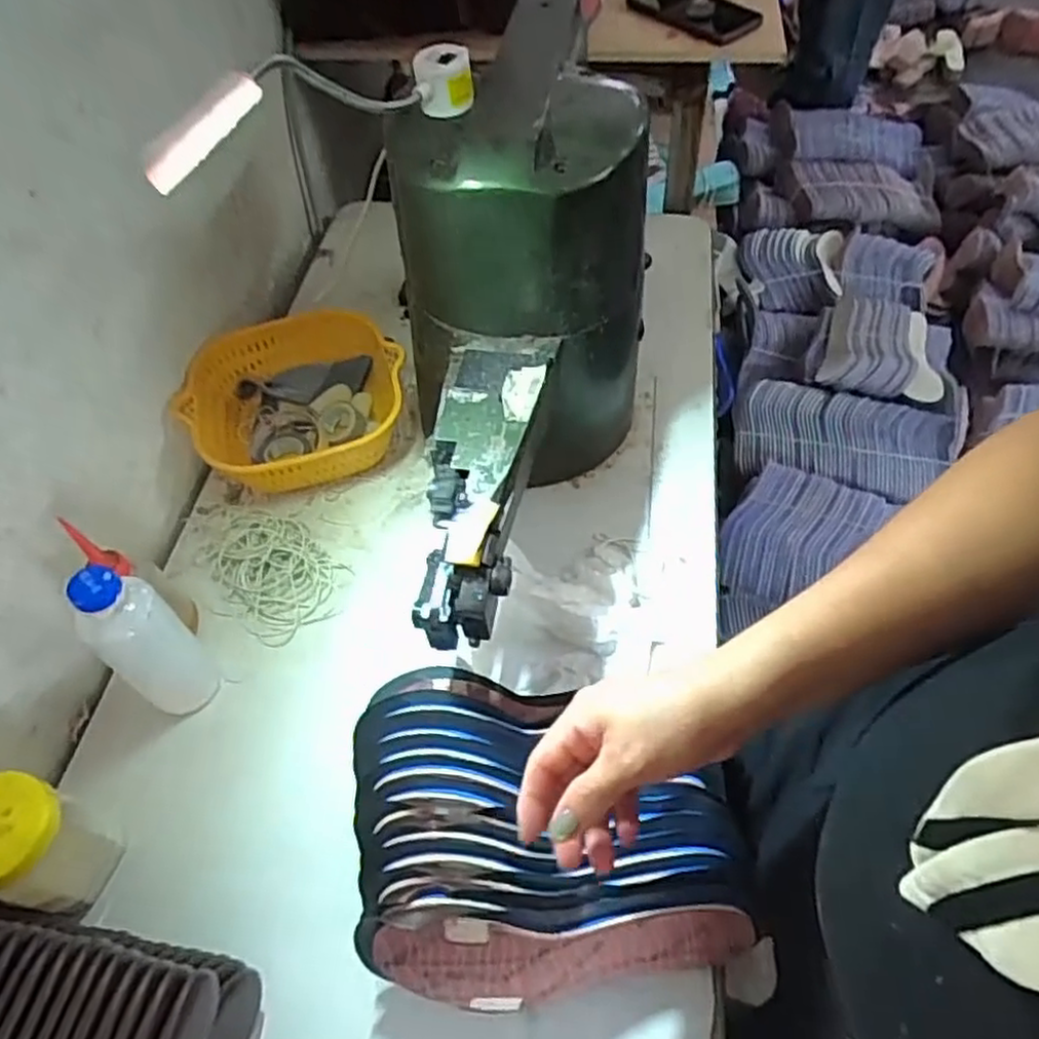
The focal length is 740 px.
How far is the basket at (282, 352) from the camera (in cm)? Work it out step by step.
Edge pixels: (171, 402), (404, 400)
Actual size ≈ 24.3 cm
Size in pixels = √((404 − 171)² + (402 − 400)²) = 233 px
Depth = focal length × actual size ÷ size in pixels = 740 × 24.3 ÷ 233 = 77.2 cm
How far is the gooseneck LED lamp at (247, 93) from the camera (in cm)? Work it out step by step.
Edge pixels: (146, 148), (469, 58)
Actual size ≈ 19.4 cm
Size in pixels = √((469 − 146)² + (148 − 58)²) = 335 px
Depth = focal length × actual size ÷ size in pixels = 740 × 19.4 ÷ 335 = 42.9 cm
